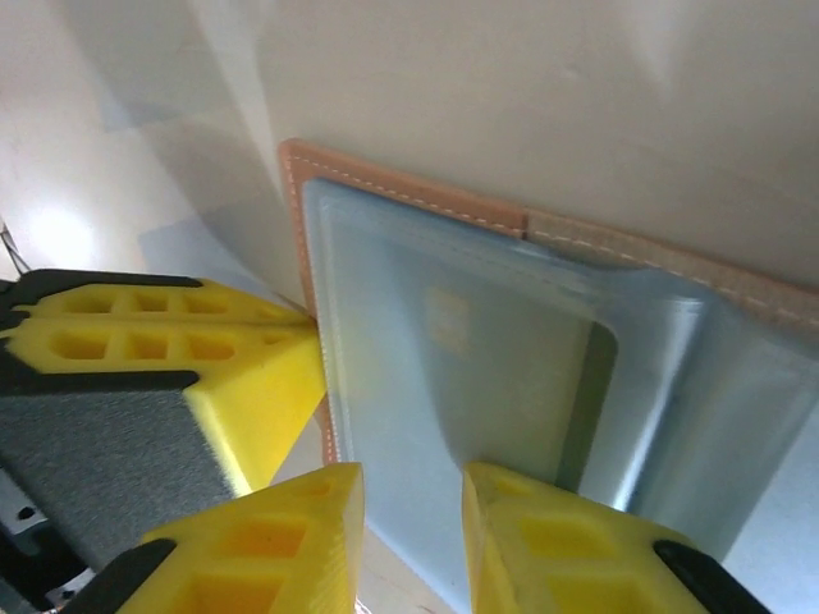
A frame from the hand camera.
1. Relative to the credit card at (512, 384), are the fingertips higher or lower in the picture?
Lower.
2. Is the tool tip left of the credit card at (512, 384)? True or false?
True.
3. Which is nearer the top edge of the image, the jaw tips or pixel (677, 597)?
The jaw tips.
